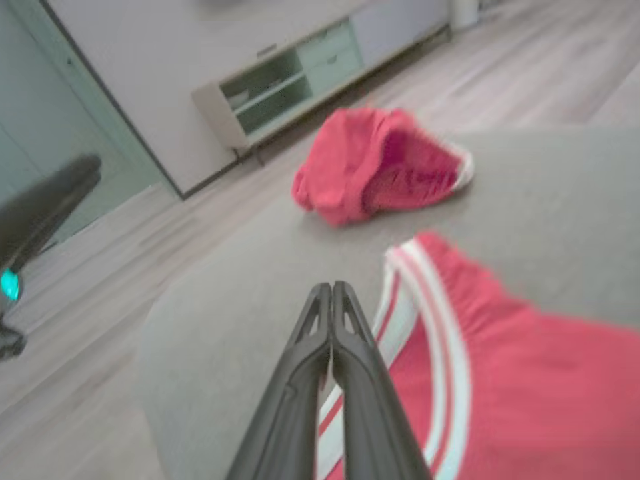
> How far into the scene is pixel [115, 236], counting from the camera, in millimeters?
2092 millimetres
> How far into the scene is pixel [496, 307], counting from the camera, in millimeters?
158 millimetres
> How far into the scene is pixel [272, 243], counting from the camera, in millimeters?
386 millimetres
